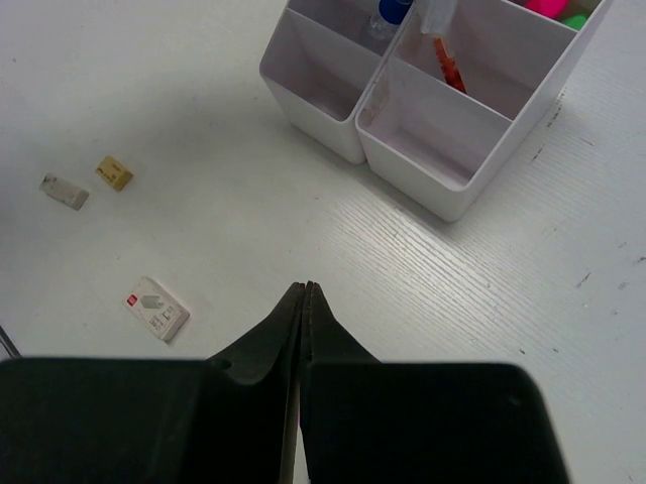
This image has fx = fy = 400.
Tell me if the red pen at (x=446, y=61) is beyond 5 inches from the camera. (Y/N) Y
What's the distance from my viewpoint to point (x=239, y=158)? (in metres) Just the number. 0.381
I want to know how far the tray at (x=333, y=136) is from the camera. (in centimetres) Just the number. 32.1
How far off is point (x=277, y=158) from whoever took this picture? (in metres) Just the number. 0.371
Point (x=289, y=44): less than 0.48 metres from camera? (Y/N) Y
